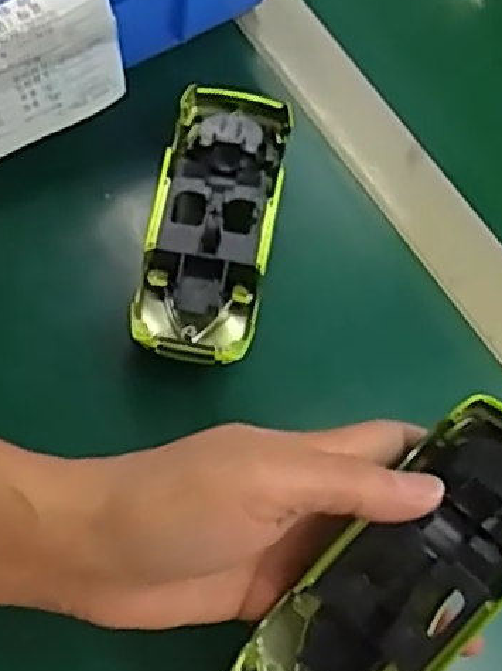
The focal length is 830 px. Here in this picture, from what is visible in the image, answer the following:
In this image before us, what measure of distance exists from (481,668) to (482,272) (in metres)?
0.183

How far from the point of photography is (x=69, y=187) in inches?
16.98

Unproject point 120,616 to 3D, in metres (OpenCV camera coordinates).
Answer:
(-0.043, 0.094, 0.268)

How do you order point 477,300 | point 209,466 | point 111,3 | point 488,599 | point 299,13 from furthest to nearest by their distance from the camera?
1. point 299,13
2. point 477,300
3. point 111,3
4. point 488,599
5. point 209,466

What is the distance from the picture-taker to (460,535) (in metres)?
0.287

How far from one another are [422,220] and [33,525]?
0.262m

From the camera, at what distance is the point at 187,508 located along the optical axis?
24.1cm

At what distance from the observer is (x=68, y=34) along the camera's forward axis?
1.161 feet

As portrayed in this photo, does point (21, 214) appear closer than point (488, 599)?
No

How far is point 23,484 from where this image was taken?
0.255m

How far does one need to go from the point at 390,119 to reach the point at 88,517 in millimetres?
288

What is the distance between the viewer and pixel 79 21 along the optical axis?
35.4cm

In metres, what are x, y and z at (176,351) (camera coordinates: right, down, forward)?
(-0.032, 0.007, 0.349)

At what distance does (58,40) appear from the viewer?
13.91 inches

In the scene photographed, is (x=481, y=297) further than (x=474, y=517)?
Yes

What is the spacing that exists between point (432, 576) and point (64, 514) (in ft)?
0.403

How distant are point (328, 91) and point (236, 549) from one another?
28.0cm

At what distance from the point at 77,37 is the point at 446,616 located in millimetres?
272

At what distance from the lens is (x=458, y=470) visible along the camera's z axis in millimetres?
287

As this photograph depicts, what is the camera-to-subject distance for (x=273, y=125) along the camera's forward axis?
1.328 feet

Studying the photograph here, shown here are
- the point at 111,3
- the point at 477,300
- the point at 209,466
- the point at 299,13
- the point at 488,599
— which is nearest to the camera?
the point at 209,466

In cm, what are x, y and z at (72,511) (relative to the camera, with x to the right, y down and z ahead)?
(-5.4, 5.4, 24.6)

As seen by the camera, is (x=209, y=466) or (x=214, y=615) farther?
(x=214, y=615)
